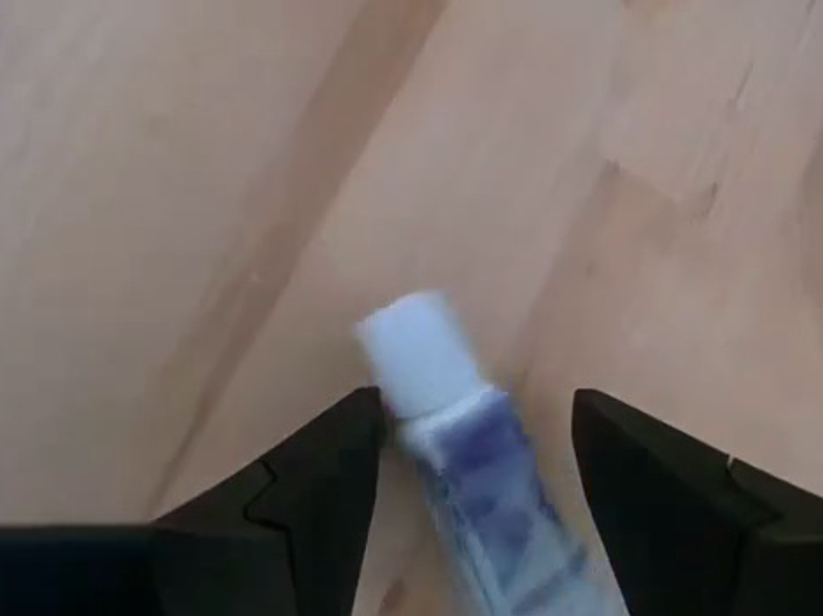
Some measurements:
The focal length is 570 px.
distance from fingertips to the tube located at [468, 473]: 0.5 inches
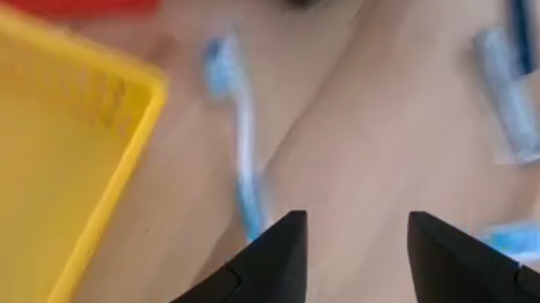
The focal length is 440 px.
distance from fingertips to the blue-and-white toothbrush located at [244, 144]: 4.7 inches
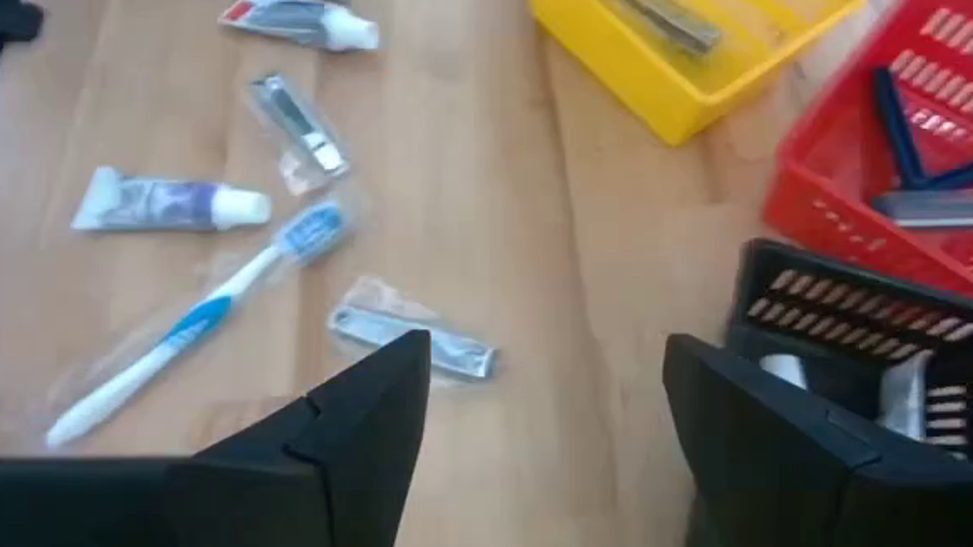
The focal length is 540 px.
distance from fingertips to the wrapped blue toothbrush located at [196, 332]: 8.1 inches
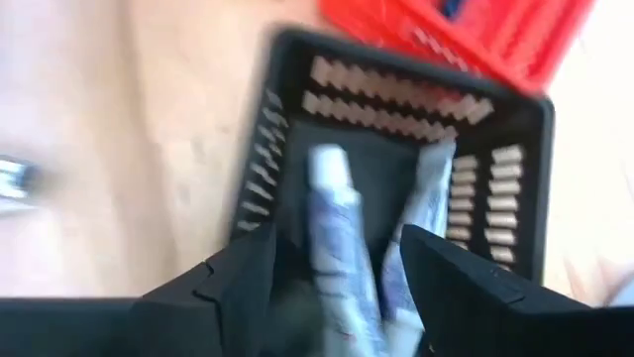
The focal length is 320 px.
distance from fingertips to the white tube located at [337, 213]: 1.1 inches
